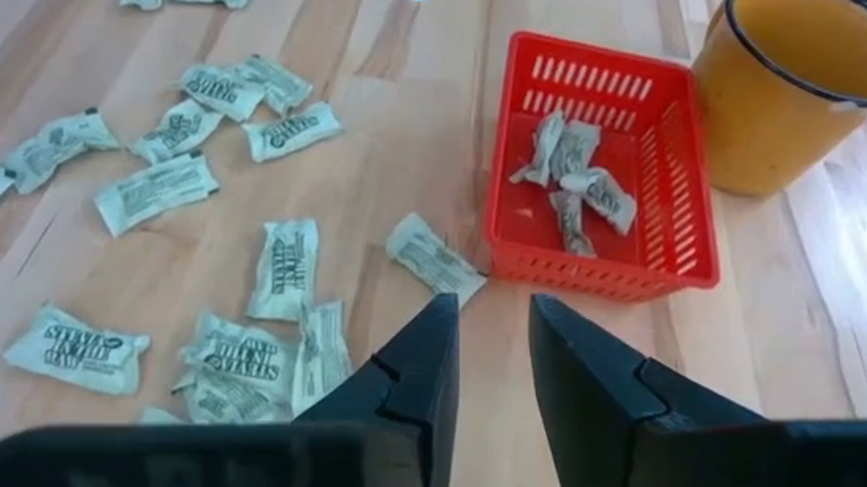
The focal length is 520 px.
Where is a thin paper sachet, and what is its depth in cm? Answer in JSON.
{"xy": [81, 354], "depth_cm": 23.1}
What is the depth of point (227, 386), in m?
0.23
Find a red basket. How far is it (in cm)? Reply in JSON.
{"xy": [626, 92], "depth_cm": 32.7}
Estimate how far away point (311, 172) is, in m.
0.31
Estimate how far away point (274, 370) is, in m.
0.24
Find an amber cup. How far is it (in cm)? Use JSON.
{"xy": [810, 61], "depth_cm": 32.9}
